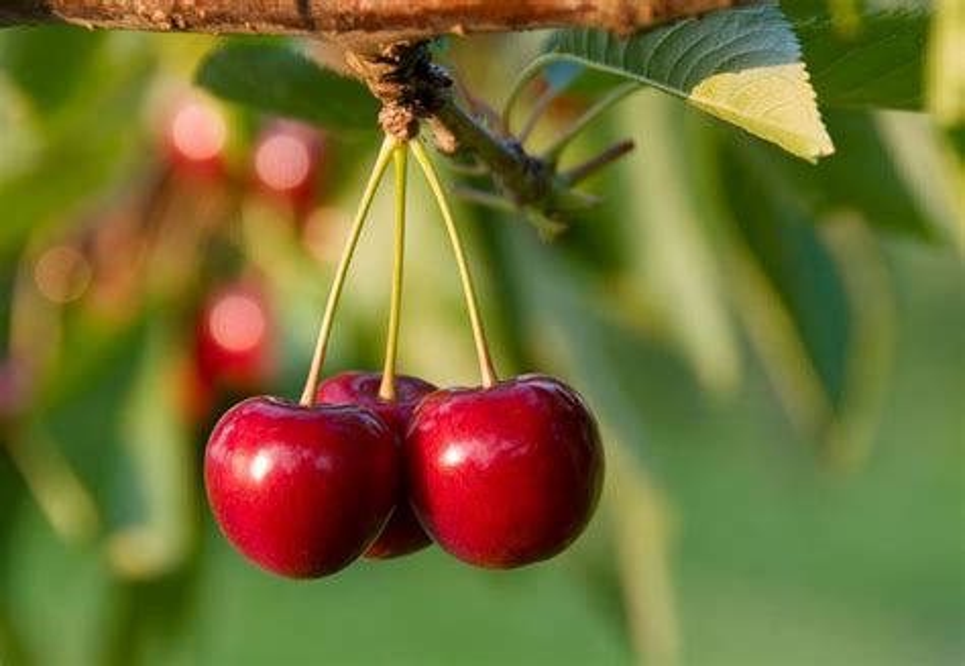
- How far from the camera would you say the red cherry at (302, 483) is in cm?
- Maybe 37.8cm.
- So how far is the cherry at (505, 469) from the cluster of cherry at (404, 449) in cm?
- The distance is about 1.6cm.
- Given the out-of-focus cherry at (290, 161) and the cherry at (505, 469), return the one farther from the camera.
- The out-of-focus cherry sits farther back.
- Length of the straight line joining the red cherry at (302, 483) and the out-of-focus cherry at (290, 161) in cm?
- Looks like 31.2cm.
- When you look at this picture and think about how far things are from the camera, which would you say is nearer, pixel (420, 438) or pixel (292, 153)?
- That would be pixel (420, 438).
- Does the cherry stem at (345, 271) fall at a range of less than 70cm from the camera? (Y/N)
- Y
